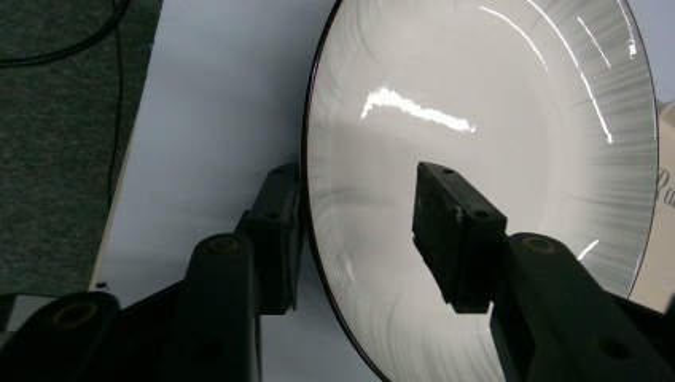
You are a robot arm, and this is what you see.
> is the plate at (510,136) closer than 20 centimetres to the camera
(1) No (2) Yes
2
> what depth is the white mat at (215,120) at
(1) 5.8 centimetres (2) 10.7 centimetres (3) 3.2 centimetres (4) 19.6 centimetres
2
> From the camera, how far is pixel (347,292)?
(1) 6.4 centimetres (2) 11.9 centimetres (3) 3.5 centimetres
2
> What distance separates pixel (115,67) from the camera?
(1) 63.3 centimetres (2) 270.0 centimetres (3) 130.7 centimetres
1
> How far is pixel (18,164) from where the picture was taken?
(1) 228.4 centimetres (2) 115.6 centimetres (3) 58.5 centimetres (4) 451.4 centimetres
3
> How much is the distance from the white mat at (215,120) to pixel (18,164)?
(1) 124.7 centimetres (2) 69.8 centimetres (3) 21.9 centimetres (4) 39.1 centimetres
2
